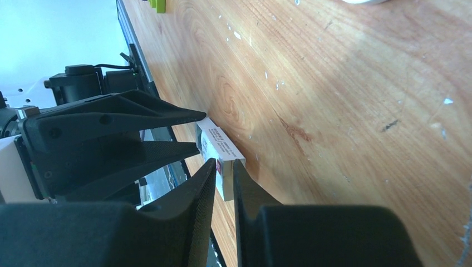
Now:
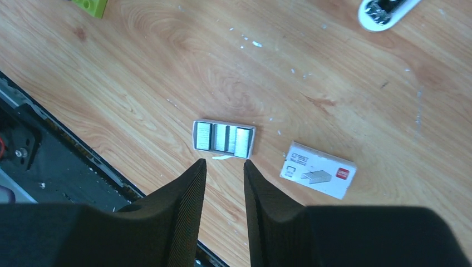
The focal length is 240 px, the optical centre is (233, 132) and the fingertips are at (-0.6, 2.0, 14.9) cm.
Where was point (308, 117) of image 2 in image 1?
[281, 148]
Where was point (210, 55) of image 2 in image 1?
[210, 49]
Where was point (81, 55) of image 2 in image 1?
[161, 45]
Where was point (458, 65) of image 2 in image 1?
out of view
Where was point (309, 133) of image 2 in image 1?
[282, 170]
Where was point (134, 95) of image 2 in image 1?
[180, 84]
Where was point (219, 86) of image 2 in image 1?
[216, 85]
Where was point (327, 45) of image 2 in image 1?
[301, 36]
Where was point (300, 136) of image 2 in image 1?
[274, 171]
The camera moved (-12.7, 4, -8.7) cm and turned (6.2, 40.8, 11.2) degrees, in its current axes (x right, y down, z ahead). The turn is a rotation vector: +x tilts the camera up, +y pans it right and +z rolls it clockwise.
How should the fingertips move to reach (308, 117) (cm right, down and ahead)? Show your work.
In image 1: (281, 148)
Lens distortion: small
With the camera's turn undone = (281, 148) rotated by (-6.2, -40.8, -11.2) degrees = (104, 187)
Shift in x = 104 − 308 = -204 px
Pixels from centre = 104 − 233 = -129 px
Depth = (focal length × move right − pixels from centre × move ahead) ÷ shift = (240 × (-12.7) − (-129) × (-8.7)) ÷ (-204) = (-3048 − 1122.3) ÷ (-204) = -4170.3 ÷ (-204) = 20.4 cm
Right of the camera = (x − centre x) × depth ÷ focal length = (308 − 233) × 20.4 ÷ 240 = 6.4 cm
Down from the camera = (y − centre y) × depth ÷ focal length = (117 − 132) × 20.4 ÷ 240 = -1.3 cm
Offset = (right, down, depth) − fingertips = (6.4, -1.3, 20.4) − (-0.6, 2.0, 14.9) = (7.0, -3.3, 5.5) cm
If I closed now, would that point be between the fingertips? no
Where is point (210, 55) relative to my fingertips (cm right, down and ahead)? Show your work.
In image 1: (210, 49)
Lens distortion: small
With the camera's turn undone = (210, 49) rotated by (-6.2, -40.8, -11.2) degrees = (-35, 77)
Shift in x = -35 − 210 = -245 px
Pixels from centre = -35 − 233 = -268 px
Depth = (focal length × move right − pixels from centre × move ahead) ÷ shift = (240 × (-12.7) − (-268) × (-8.7)) ÷ (-245) = (-3048 − 2331.6) ÷ (-245) = -5379.6 ÷ (-245) = 22.0 cm
Right of the camera = (x − centre x) × depth ÷ focal length = (210 − 233) × 22.0 ÷ 240 = -2.1 cm
Down from the camera = (y − centre y) × depth ÷ focal length = (55 − 132) × 22.0 ÷ 240 = -7.1 cm
Offset = (right, down, depth) − fingertips = (-2.1, -7.1, 22.0) − (-0.6, 2.0, 14.9) = (-1.5, -9.1, 7.1) cm
If I closed now, would that point be between the fingertips? no
